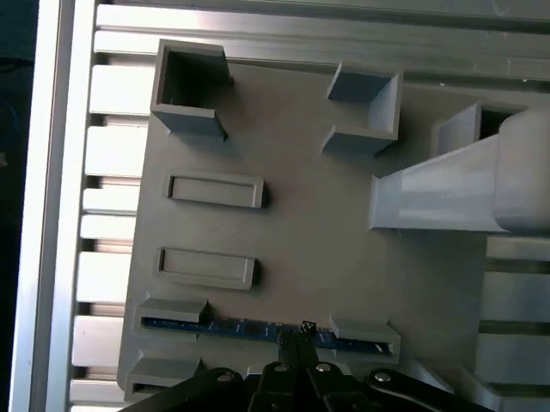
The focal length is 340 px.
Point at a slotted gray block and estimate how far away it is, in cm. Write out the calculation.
Location: (182, 266)
Edges: (159, 263), (252, 274)
Size in the image = sqrt((252 - 159)^2 + (274 - 263)^2) = 94 px
Actual size: about 5.4 cm
Distance from the camera = focal length * actual size / size in the image = 340 * 5.4 / 94 = 19.5 cm
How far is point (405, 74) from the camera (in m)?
0.219
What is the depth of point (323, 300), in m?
0.207
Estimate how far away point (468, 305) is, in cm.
21.0
